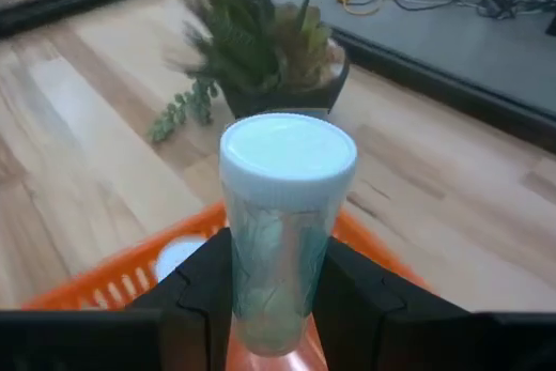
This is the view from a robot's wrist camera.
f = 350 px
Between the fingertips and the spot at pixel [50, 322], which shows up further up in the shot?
the fingertips
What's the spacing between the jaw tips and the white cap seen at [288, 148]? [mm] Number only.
42
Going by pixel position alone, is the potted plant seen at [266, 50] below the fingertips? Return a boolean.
false
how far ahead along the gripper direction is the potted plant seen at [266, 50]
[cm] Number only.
14.2
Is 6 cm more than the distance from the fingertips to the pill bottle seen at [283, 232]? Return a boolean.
true
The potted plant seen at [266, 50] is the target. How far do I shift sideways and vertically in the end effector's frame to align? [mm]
9 right and 55 up
